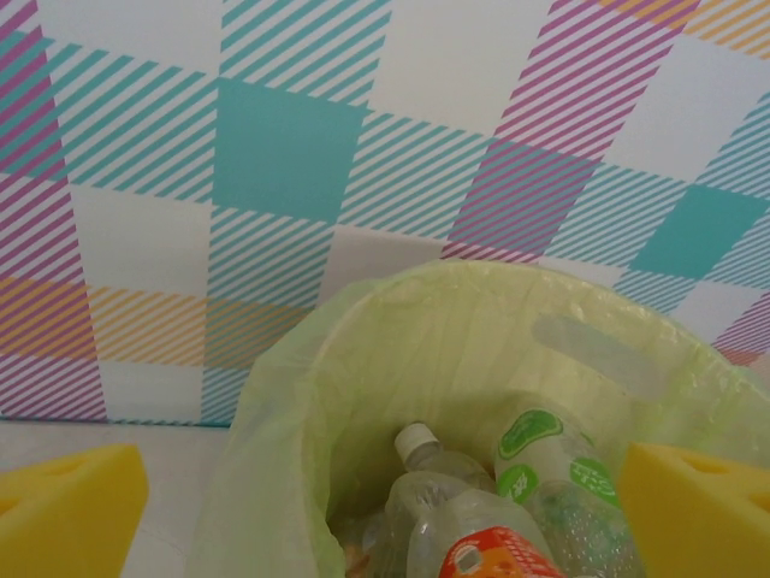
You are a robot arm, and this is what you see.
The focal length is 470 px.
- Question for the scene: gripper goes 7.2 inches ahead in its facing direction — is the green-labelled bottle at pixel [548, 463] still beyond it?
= No.
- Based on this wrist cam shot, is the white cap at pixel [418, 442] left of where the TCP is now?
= No.
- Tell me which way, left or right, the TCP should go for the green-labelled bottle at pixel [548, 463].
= right
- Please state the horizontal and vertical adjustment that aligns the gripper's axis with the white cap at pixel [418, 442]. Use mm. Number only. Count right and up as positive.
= (25, -150)
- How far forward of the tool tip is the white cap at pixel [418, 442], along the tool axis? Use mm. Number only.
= 163
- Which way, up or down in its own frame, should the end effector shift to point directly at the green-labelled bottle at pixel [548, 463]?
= down
